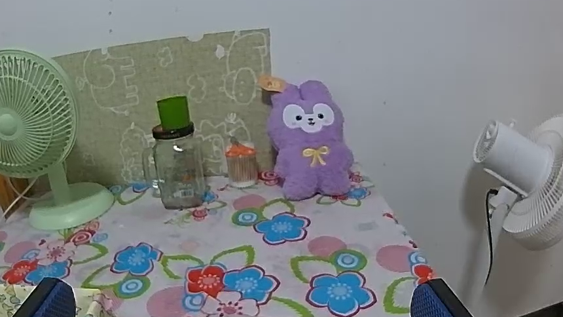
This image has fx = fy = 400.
<question>If you pull the fan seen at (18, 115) toward the centre of the photo, on which side of it are you, right or left? Format: JSON</question>
<answer>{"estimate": "right"}</answer>
<question>In photo terms, if a rope tied to the fan is pulled leftwards, does the fan move away from the centre or toward the centre? Format: JSON</question>
<answer>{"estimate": "away from the centre"}</answer>
